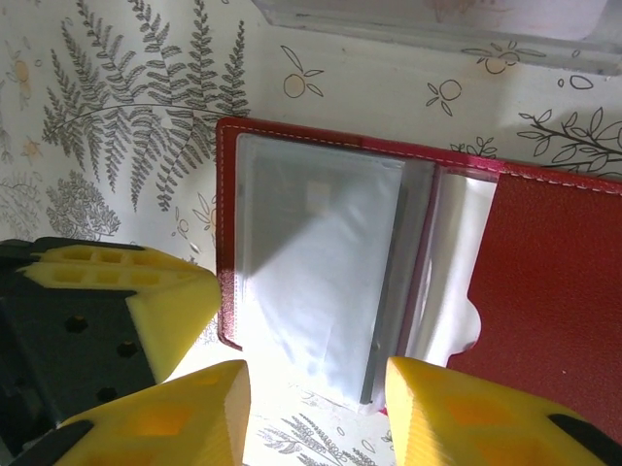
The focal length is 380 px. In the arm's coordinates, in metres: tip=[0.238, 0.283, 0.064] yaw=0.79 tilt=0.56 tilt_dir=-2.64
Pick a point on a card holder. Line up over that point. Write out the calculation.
Card holder: at (532, 233)
Where the gripper would land: (382, 306)
Gap right in the image ≈ 0.041 m
Gap up in the image ≈ 0.031 m
Image right, in the arm's axes = (cos(yaw), sin(yaw)) = (cos(0.79), sin(0.79)) = (0.704, 0.710)
Image up, in the arm's axes = (-sin(yaw), cos(yaw)) = (-0.710, 0.704)
Move = gap right * image right + gap up * image up = 0.041 * (0.704, 0.710) + 0.031 * (-0.710, 0.704) = (0.007, 0.051) m
New position = tip + move = (0.238, 0.283) + (0.007, 0.051) = (0.245, 0.334) m
Length of the move = sqrt(0.007^2 + 0.051^2) = 0.051 m
Lined up before moving (within 0.02 m)? 0.051 >= 0.02, so no
